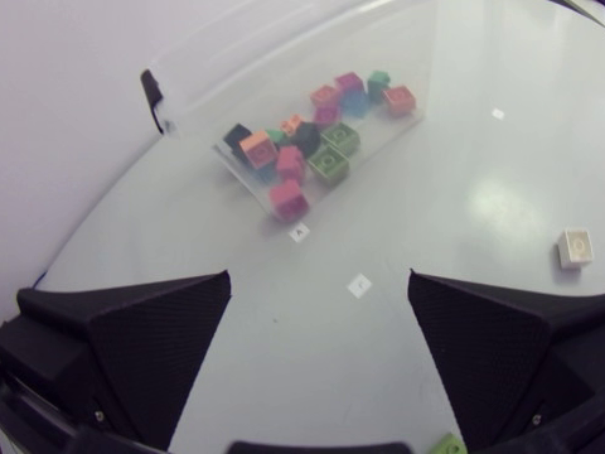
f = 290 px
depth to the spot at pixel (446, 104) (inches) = 12.5
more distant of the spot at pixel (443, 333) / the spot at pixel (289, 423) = spot at pixel (289, 423)
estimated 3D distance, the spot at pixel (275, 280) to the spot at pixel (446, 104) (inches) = 12.0
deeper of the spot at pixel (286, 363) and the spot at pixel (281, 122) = spot at pixel (286, 363)
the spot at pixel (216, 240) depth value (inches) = 12.8
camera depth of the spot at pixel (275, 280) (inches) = 11.0
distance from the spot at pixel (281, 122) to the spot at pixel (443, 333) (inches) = 6.8
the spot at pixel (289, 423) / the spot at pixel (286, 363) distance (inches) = 2.2
